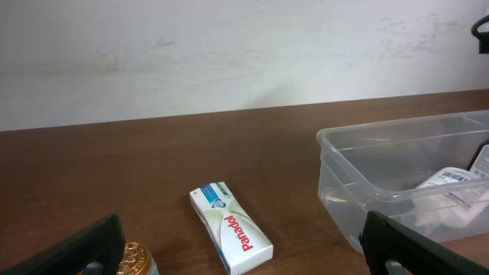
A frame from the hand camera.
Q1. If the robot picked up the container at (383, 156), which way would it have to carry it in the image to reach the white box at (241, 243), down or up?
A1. down

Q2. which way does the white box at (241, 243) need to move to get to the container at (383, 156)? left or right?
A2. right

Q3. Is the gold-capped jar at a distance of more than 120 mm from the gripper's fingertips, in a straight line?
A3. yep

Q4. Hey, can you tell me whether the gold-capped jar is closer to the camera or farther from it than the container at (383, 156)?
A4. closer

